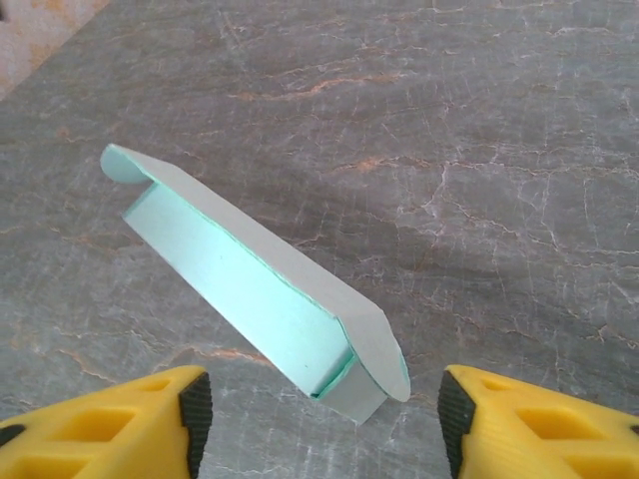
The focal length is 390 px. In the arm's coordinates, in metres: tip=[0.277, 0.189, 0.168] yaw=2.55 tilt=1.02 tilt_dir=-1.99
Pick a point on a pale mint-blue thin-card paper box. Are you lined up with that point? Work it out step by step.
Pale mint-blue thin-card paper box: at (324, 334)
Spot straight below the gripper: (396, 432)
Error right in the image ≈ -0.014 m
Error up in the image ≈ 0.028 m
Image right, in the arm's axes = (cos(yaw), sin(yaw)) = (cos(2.55), sin(2.55)) = (-0.830, 0.558)
Image up, in the arm's axes = (-sin(yaw), cos(yaw)) = (-0.558, -0.830)
Move = error right · image right + error up · image up = -0.014 · (-0.830, 0.558) + 0.028 · (-0.558, -0.830) = (-0.004, -0.031) m
Goal = tip + move = (0.277, 0.189) + (-0.004, -0.031) = (0.273, 0.158) m
Length of the move = √((-0.004)² + (-0.031)²) = 0.031 m
Lined up (within 0.02 m)? 0.031 ≥ 0.02, so no
